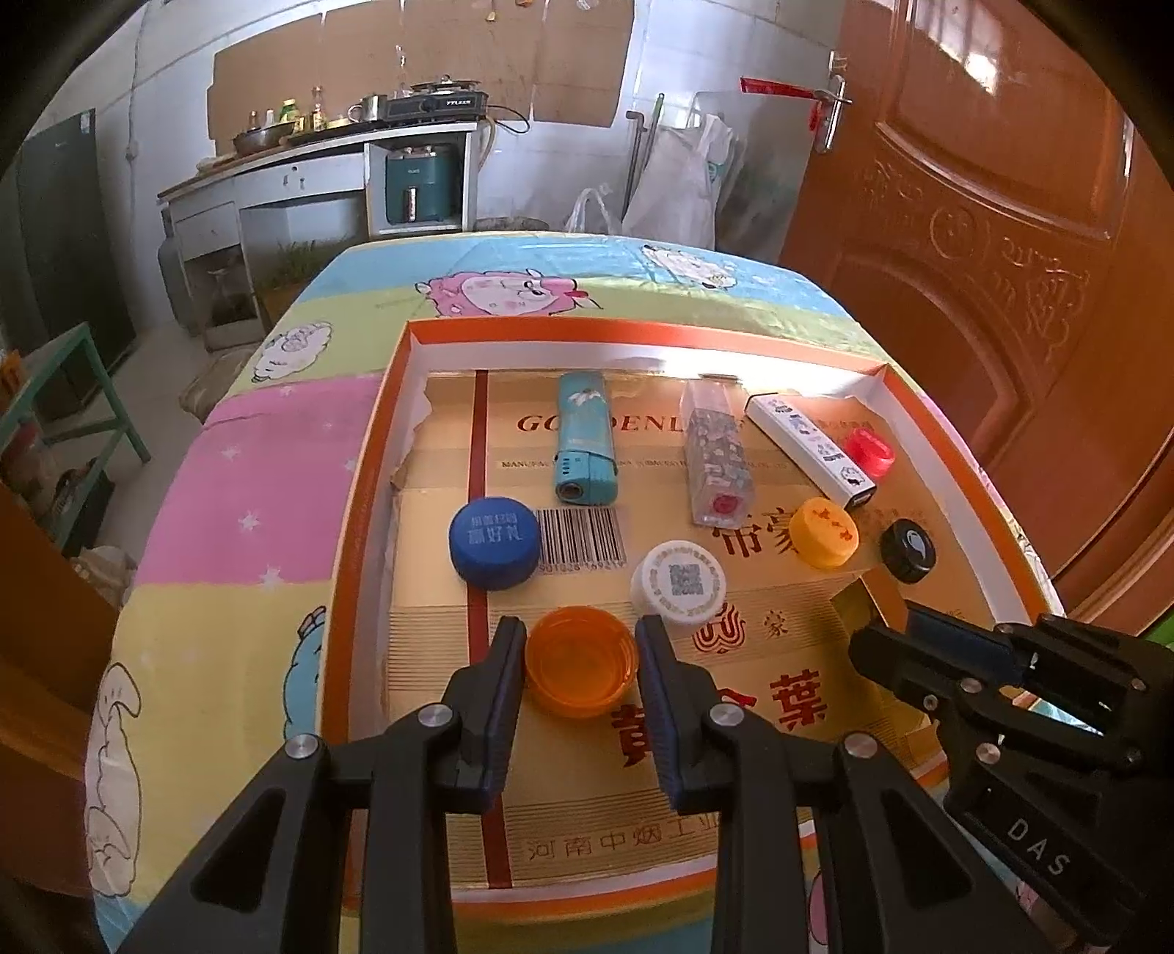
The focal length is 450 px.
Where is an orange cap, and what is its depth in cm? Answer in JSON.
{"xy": [580, 654], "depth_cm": 12.4}
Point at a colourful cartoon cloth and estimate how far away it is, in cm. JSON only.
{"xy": [218, 641], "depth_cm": 11.6}
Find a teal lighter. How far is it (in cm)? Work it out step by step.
Pixel: (585, 461)
Endpoints: (559, 438), (612, 438)
Apparent size = 612 − 559 = 53 px
Real size ≈ 2.1 cm
Distance from the camera = focal length × real size ÷ apparent size = 450 × 2.1 ÷ 53 = 17.8 cm
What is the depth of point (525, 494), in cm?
16.8
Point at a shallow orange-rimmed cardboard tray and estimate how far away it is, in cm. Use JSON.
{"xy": [515, 869], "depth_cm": 9.2}
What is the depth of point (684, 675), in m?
0.09
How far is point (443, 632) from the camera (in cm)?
13.1
